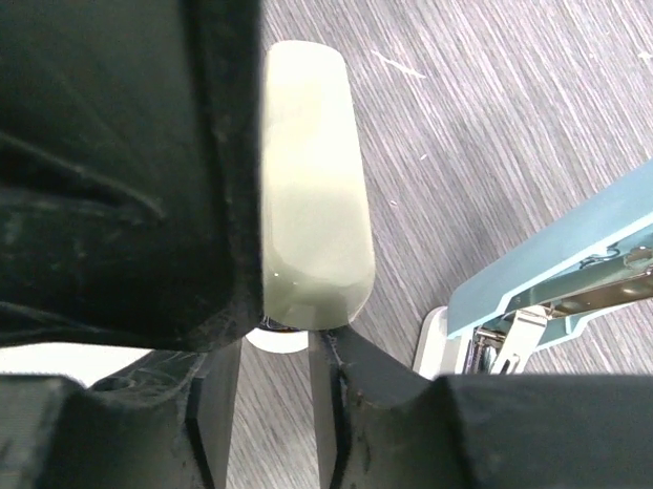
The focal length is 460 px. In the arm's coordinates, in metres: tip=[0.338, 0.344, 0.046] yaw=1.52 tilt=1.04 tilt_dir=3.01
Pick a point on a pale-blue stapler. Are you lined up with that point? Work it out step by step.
Pale-blue stapler: pixel (633, 247)
Spot straight below the gripper: (272, 304)
Gap right in the image ≈ 0.077 m
Gap up in the image ≈ 0.011 m
Image right, in the arm's axes = (cos(yaw), sin(yaw)) = (cos(1.52), sin(1.52)) = (0.051, 0.999)
Image up, in the arm's axes = (-sin(yaw), cos(yaw)) = (-0.999, 0.051)
Move = gap right × image right + gap up × image up = 0.077 × (0.051, 0.999) + 0.011 × (-0.999, 0.051) = (-0.007, 0.077) m
Goal = tip + move = (0.338, 0.344) + (-0.007, 0.077) = (0.331, 0.421) m
Distance to move = √((-0.007)² + 0.077²) = 0.077 m
Lined up (within 0.02 m)? 0.077 ≥ 0.02, so no
